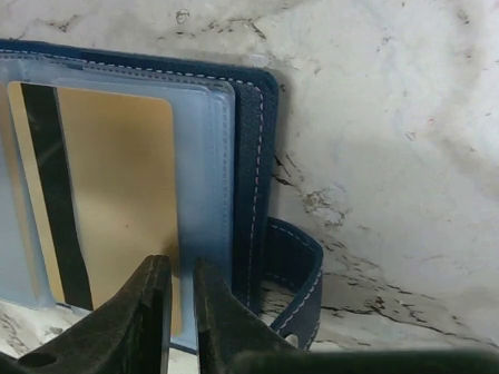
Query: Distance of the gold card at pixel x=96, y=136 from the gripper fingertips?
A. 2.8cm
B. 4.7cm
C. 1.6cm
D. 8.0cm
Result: B
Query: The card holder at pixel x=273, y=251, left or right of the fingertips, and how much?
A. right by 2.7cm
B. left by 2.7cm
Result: A
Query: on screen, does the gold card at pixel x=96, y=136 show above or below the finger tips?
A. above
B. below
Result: A
